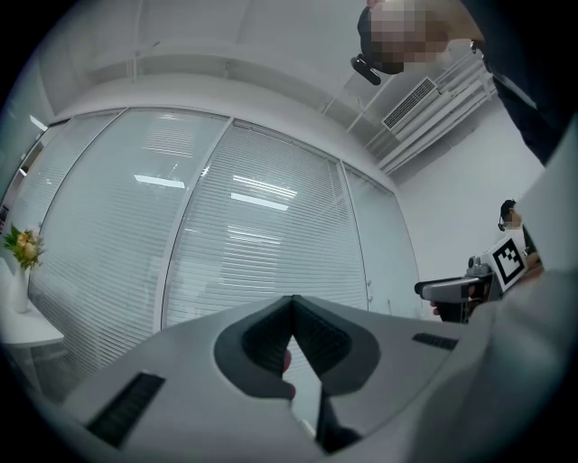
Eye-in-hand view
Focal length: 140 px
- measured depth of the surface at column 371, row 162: 1376 millimetres
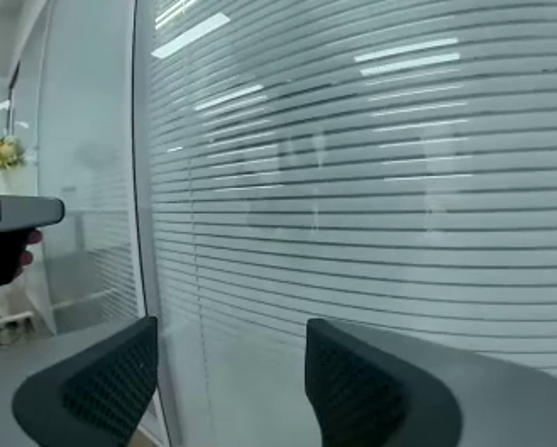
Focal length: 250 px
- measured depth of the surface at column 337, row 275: 349 millimetres
